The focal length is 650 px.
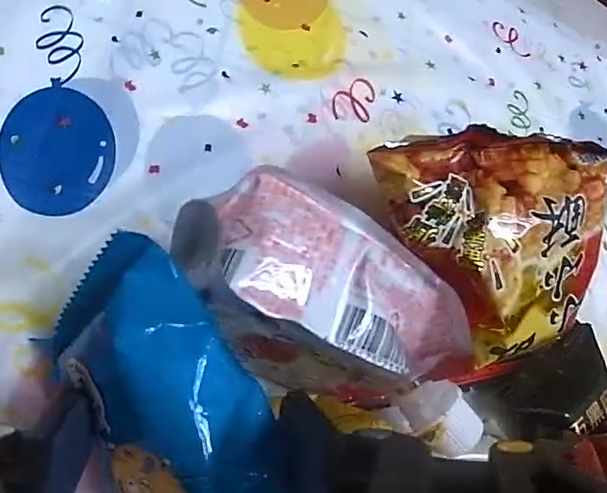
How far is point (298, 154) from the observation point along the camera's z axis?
0.23 meters

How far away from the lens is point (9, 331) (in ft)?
0.56

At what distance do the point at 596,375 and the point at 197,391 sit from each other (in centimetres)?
16.7

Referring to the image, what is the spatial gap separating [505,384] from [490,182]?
0.09 meters

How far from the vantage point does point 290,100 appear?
9.28 inches

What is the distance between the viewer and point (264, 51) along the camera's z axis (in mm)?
237

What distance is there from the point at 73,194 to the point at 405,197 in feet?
0.33

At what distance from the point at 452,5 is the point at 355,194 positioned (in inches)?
4.90

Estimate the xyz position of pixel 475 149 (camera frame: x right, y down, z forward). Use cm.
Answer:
(5.0, -2.7, 18.1)

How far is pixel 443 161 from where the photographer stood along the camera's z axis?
17.9 centimetres

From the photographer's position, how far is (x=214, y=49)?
228 millimetres

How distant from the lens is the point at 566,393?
22.3cm

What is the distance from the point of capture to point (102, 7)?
21.5 cm

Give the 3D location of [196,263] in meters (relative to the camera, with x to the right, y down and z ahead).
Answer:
(-0.023, 0.004, 0.140)

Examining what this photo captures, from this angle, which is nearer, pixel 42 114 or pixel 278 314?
pixel 278 314

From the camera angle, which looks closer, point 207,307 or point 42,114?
point 207,307

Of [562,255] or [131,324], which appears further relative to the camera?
[562,255]

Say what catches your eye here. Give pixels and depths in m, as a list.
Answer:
- blue cookie packet (187, 384): 0.134 m
- pink-white pouch (326, 280): 0.145 m
